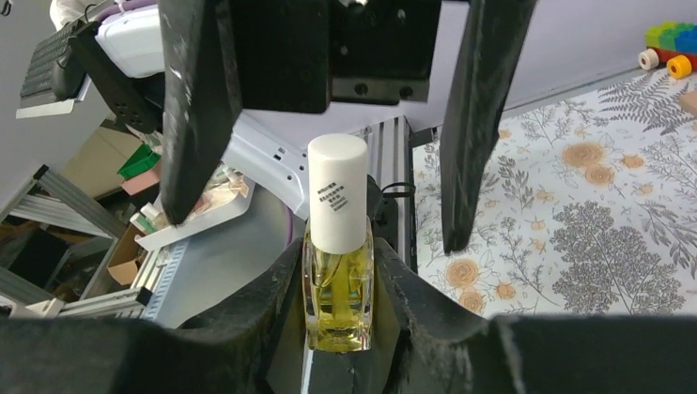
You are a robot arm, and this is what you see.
* **the point at (469, 204) depth from viewpoint:** 116 mm
* **depth reading for the point at (5, 280):** 1637 mm
* **measured distance the point at (399, 114) to the point at (448, 173):** 652 mm
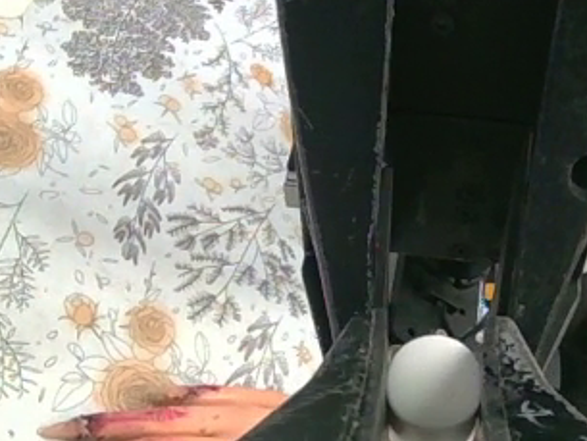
* **the point at (299, 85) depth from viewpoint:** 157 mm
* **depth reading for the point at (104, 83):** 578 mm
* **measured distance the point at (104, 83) to the point at (4, 420):** 241 mm
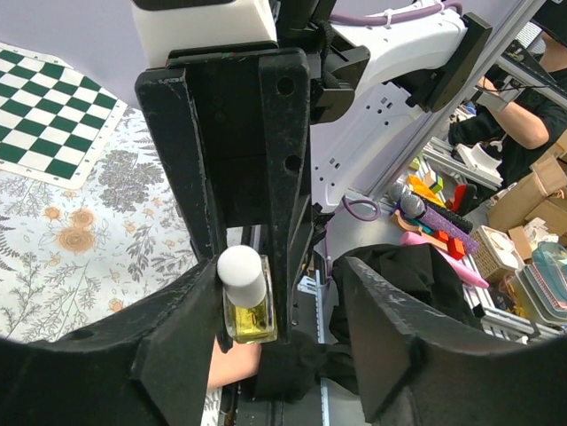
* **the point at (404, 158) depth from viewpoint:** 884 mm
* **depth reading for the point at (164, 44):** 169 mm
* **measured distance the point at (17, 287) to the point at (558, 328):** 2652 mm
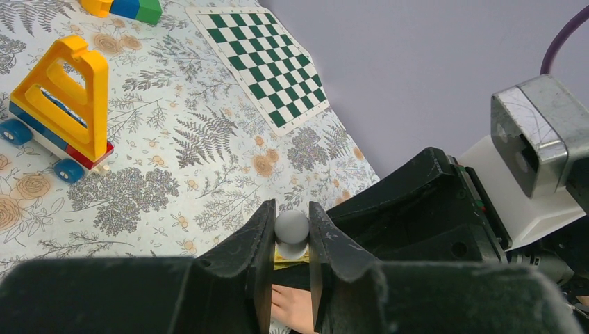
* **the point at (250, 210) depth from viewpoint:** 502 mm
* **depth reading for the point at (232, 245):** 88 mm
* **measured distance the point at (250, 210) to the point at (232, 245):** 421 mm
